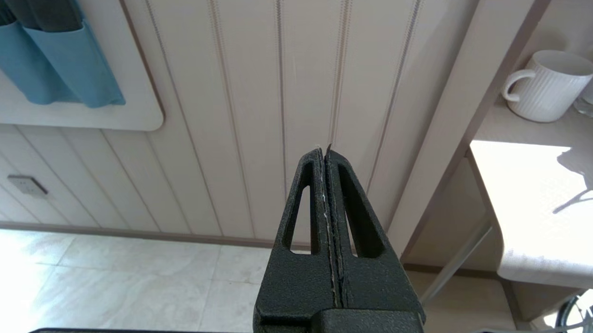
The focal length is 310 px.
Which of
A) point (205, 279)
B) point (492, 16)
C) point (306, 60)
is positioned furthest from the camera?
point (205, 279)

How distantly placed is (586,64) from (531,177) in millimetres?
222

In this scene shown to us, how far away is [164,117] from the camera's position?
2.329 feet

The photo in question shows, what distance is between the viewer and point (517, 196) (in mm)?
417

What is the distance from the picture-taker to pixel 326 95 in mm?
645

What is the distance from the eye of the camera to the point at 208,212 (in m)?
0.97

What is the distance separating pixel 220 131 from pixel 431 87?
466 mm

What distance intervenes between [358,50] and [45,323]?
3.891 feet

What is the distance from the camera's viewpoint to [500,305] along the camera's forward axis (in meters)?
1.03

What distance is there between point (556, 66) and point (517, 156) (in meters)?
0.17

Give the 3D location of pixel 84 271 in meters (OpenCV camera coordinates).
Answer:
(-0.706, 0.350, 1.024)

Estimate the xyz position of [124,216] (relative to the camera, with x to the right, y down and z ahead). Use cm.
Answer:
(-56.3, 16.4, 101.4)

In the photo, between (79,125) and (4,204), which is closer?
(79,125)

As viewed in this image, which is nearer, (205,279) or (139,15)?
(139,15)

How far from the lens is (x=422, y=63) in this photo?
57.9 cm

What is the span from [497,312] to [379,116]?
83.6cm

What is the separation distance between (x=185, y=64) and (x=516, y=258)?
2.053 feet

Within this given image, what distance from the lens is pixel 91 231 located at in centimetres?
110.0

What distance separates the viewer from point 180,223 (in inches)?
40.28

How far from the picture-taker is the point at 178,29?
0.56 metres

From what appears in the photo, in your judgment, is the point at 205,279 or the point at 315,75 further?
the point at 205,279

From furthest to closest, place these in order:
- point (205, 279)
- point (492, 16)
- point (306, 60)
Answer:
1. point (205, 279)
2. point (306, 60)
3. point (492, 16)

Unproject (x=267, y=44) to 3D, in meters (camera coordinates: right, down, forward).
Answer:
(-0.053, -0.225, 0.574)
